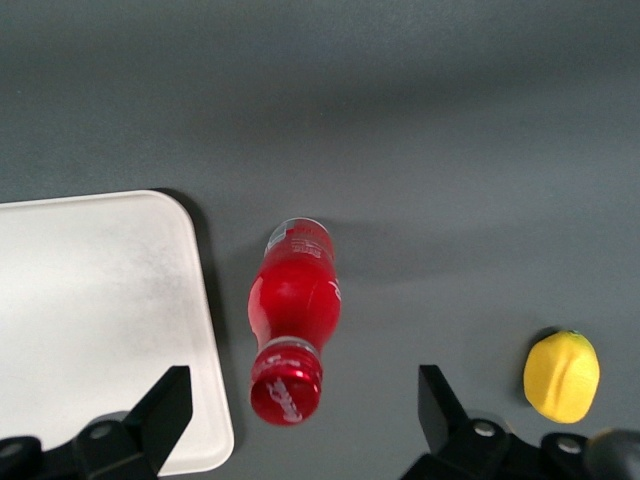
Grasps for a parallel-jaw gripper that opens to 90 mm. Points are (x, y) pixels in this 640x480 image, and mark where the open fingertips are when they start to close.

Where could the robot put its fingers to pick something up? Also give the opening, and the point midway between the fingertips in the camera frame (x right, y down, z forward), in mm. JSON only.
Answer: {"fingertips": [[521, 345], [600, 349]], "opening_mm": 74, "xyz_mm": [209, 95, 337]}

